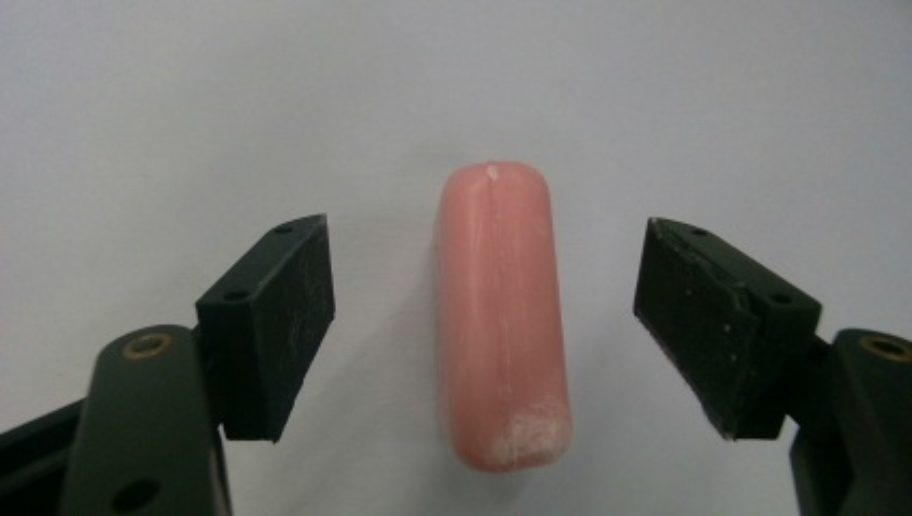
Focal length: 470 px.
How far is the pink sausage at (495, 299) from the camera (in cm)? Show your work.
True span ≈ 7.6 cm
Edge pixels: (483, 165), (512, 468)
Span in the image = √((512 - 483)² + (468 - 165)²) = 304 px
Depth = focal length × true span / span in the image = 470 × 7.6 / 304 = 11.8 cm
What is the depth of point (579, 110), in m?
0.191
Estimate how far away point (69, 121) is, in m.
0.170
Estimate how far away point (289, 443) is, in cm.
15.1
